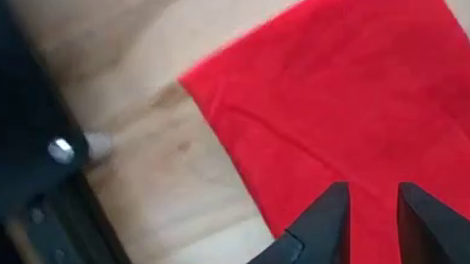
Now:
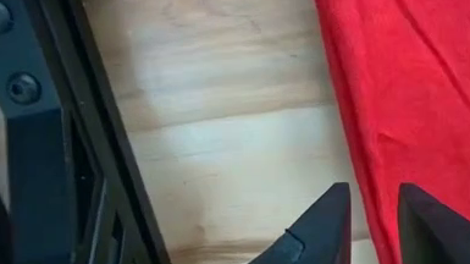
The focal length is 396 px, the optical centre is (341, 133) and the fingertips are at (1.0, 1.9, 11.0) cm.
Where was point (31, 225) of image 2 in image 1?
out of view
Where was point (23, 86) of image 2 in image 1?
[58, 258]
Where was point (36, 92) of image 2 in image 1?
[65, 259]
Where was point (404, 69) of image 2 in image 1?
[298, 177]
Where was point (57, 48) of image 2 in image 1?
[76, 227]
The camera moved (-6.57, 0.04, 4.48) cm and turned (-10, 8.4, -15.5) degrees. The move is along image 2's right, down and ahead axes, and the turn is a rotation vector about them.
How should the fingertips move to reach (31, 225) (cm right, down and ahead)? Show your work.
Match in image 1: out of view, so can't triangulate
Estimated depth ≈ 11.0 cm
Right of the camera ≈ -8.8 cm
Down from the camera ≈ 2.6 cm
Offset = (right, down, depth) − fingertips = (-8.8, 2.6, 11.0) − (1.0, 1.9, 11.0) = (-9.8, 0.7, 0.0) cm
If I closed now, would that point be between the fingertips? no
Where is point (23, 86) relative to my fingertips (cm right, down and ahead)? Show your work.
Match in image 1: (58, 258)
Lens distortion: small
With the camera's turn undone = (58, 258) rotated by (10, -8.4, 15.5) degrees = (-49, 102)
Parallax in x = -49 − 23 = -72 px
Pixels from centre = -49 − 341 = -390 px
Depth = (focal length × move right − pixels from centre × move ahead) / parallax = (396 × (-6.57) − (-390) × 4.48) / (-72) = (-2601.72 − (-1747.2)) / (-72) = -854.52 / (-72) = 11.9 cm
Right of the camera = (x − centre x) × depth / focal length = (23 − 341) × 11.9 / 396 = -9.6 cm
Down from the camera = (y − centre y) × depth / focal length = (86 − 133) × 11.9 / 396 = -1.4 cm
Offset = (right, down, depth) − fingertips = (-9.6, -1.4, 11.9) − (1.0, 1.9, 11.0) = (-10.6, -3.3, 0.9) cm
If I closed now, would that point be between the fingertips? no
